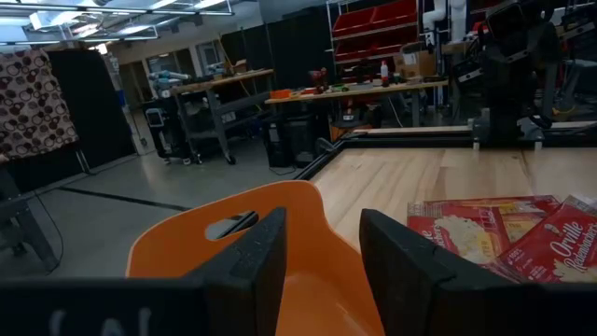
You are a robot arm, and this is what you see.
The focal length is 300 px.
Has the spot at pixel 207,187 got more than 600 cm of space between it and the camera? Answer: Nope.
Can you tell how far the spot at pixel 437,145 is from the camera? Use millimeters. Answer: That's 730 mm.
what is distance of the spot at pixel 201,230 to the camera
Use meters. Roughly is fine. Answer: The depth is 0.32 m.
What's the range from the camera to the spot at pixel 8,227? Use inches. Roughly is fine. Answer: It's roughly 90 in from the lens.
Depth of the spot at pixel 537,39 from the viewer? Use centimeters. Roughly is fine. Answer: Somewhere near 44 cm.
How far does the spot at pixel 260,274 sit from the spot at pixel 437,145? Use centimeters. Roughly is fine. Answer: 75 cm
